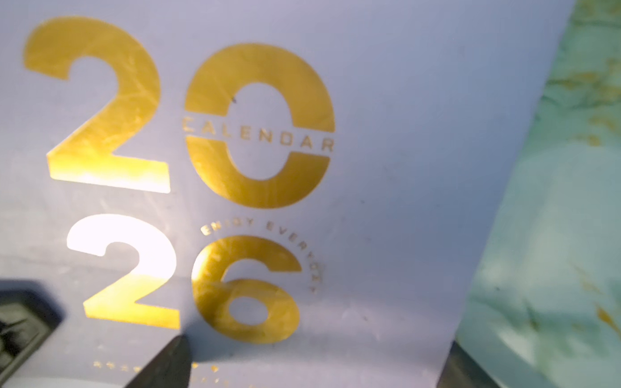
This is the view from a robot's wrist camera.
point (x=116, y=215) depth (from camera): 0.077m
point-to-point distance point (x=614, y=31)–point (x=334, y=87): 0.067m
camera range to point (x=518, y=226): 0.087m
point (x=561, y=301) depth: 0.083m
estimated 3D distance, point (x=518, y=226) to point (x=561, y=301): 0.020m
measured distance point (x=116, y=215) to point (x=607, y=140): 0.123m
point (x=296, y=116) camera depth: 0.066m
